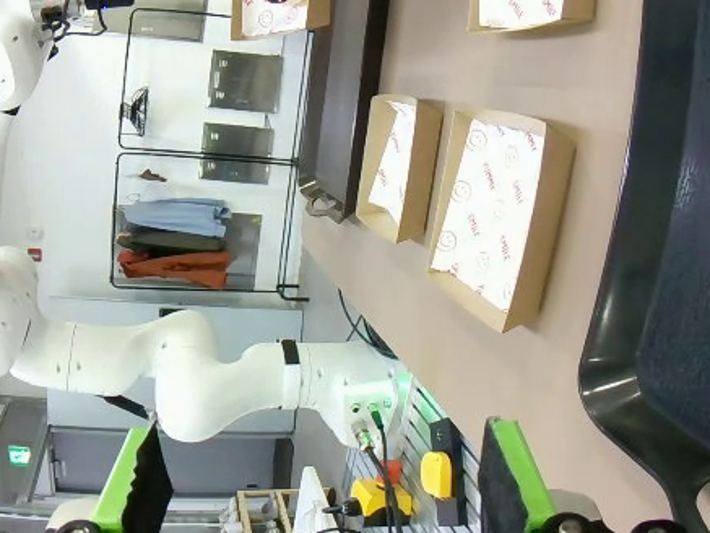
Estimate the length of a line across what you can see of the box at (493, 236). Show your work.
Real span ≈ 15.3 cm
Endpoints: (479, 317), (516, 114)
Apparent span = √((516 − 479)² + (317 − 114)²) = 206 px
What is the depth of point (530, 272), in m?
0.380
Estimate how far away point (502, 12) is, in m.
0.415
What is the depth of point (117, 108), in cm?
399.8
